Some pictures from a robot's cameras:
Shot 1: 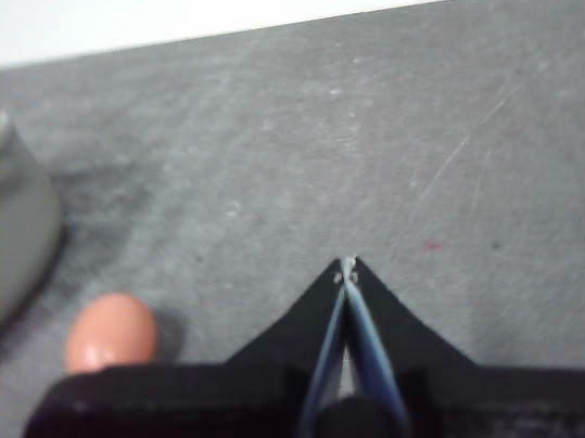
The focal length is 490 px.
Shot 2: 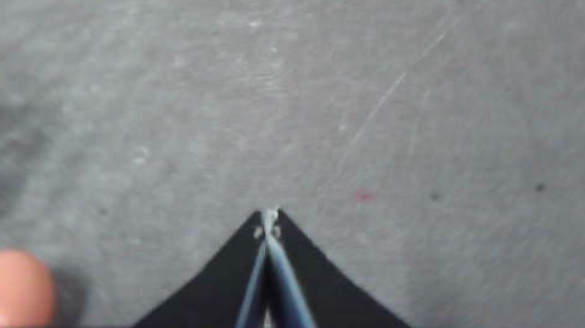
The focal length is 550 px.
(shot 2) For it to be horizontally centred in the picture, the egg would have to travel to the right.
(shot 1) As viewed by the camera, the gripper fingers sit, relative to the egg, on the right.
